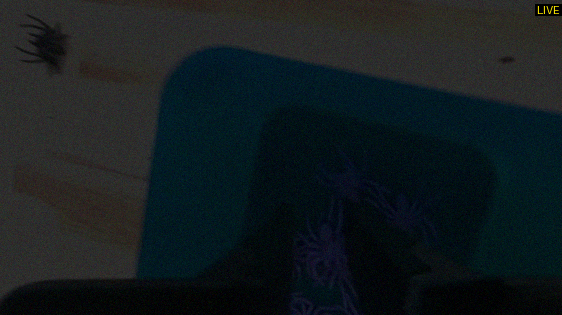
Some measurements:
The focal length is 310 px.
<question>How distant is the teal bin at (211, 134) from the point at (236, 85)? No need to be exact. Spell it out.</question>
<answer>three centimetres</answer>
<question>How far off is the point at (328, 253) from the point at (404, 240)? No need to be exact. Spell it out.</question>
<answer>seven centimetres</answer>
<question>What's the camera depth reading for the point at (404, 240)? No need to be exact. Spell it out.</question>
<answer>seven centimetres</answer>
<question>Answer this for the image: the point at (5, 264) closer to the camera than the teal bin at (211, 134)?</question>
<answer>no</answer>
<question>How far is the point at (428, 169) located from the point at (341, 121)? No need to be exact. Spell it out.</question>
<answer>four centimetres</answer>
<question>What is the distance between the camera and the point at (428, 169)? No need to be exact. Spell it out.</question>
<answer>thirteen centimetres</answer>
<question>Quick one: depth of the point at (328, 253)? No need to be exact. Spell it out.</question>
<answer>fourteen centimetres</answer>
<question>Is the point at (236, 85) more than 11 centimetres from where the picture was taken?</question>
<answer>yes</answer>
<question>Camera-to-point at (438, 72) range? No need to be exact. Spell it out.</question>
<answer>thirteen centimetres</answer>
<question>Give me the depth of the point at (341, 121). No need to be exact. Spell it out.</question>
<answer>fourteen centimetres</answer>
